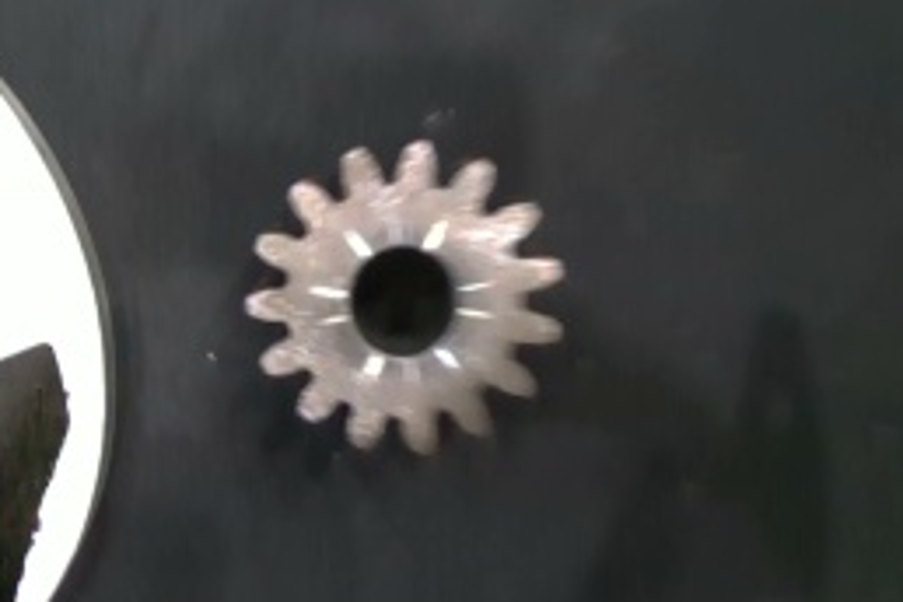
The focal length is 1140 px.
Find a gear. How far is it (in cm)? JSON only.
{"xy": [397, 302], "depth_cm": 16.1}
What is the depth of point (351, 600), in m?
0.192
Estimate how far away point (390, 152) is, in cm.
17.4
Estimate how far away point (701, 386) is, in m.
0.184
